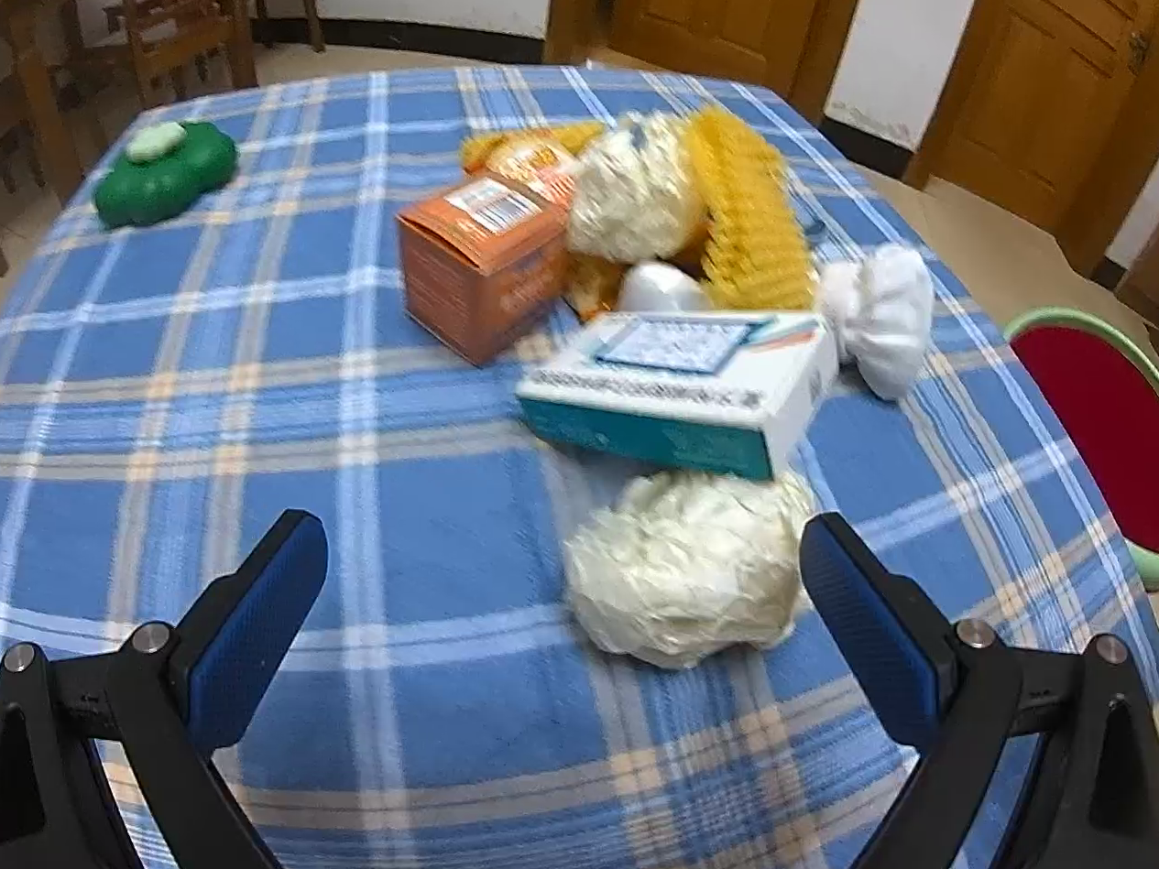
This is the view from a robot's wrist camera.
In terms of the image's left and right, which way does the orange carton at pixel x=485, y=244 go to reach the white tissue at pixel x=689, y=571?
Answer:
Right
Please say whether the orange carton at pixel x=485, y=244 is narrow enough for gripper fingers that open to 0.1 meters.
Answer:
Yes
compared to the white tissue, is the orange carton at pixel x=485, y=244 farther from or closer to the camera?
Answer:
Farther
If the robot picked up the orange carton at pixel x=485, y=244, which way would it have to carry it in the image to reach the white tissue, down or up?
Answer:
Down
